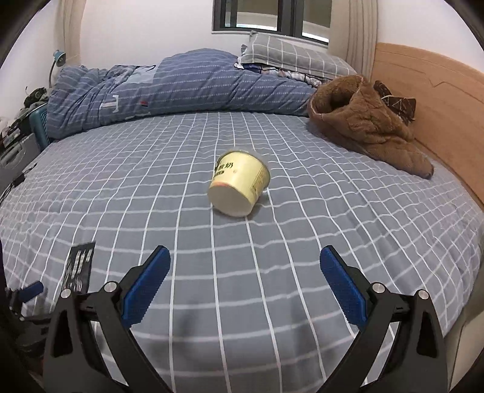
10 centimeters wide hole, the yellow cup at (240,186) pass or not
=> yes
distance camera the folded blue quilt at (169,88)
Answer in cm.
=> about 63.7 centimeters
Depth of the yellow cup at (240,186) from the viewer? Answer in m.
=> about 0.232 meters
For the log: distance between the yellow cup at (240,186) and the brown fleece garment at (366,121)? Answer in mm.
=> about 459 millimeters
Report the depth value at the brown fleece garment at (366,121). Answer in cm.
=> about 43.1 centimeters
